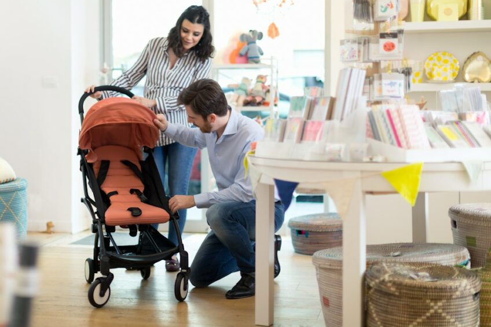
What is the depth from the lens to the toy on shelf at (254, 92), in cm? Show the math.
Edges: (258, 75), (258, 106)
True size across the line of sight ≈ 22.2 cm
Apparent size = 106 − 75 = 31 px
Focal length ≈ 670 px
Depth = focal length × true size / apparent size = 670 × 22.2 / 31 = 479.8 cm
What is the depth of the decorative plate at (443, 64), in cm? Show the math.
Edges: (423, 66), (460, 66)
True size across the line of sight ≈ 21.9 cm
Apparent size = 460 − 423 = 37 px
Depth = focal length × true size / apparent size = 670 × 21.9 / 37 = 396.6 cm
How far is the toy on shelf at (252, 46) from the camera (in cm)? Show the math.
Edges: (251, 29), (251, 63)
True size across the line of sight ≈ 24.2 cm
Apparent size = 63 − 29 = 34 px
Depth = focal length × true size / apparent size = 670 × 24.2 / 34 = 476.9 cm
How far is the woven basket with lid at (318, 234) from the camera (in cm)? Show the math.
Edges: (288, 226), (342, 226)
True size across the line of sight ≈ 33.0 cm
Apparent size = 342 − 288 = 54 px
Depth = focal length × true size / apparent size = 670 × 33.0 / 54 = 409.4 cm
